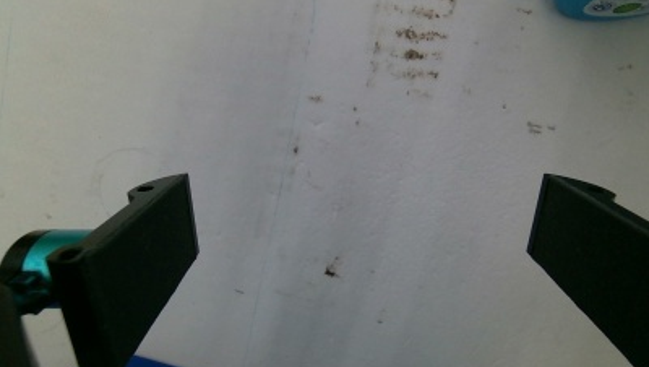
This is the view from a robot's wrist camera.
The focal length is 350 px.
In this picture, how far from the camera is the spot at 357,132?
Measured from the camera, the spot at 357,132 is 20.5 cm away.

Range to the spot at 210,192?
The spot at 210,192 has a depth from the camera of 21.5 cm.

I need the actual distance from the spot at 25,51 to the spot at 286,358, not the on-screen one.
Measured point to point, the spot at 25,51 and the spot at 286,358 are 24.6 cm apart.

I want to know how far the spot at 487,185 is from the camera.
From the lens, the spot at 487,185 is about 20.2 cm away.

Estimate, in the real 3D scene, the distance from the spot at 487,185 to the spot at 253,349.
A string stretched from the spot at 487,185 to the spot at 253,349 would measure 17.4 cm.

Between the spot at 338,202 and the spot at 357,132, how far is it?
The distance separating the spot at 357,132 and the spot at 338,202 is roughly 4.3 cm.

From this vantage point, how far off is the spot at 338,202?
The distance from the camera to the spot at 338,202 is 20.9 cm.

